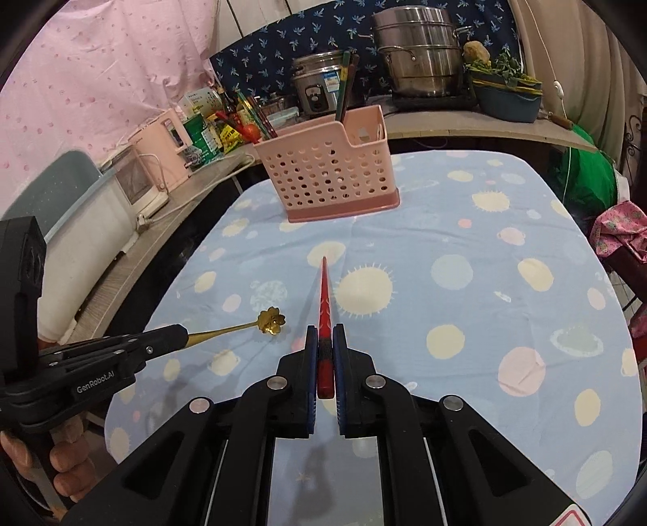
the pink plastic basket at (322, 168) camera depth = 12.8 in
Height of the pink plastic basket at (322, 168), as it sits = 5.6 in
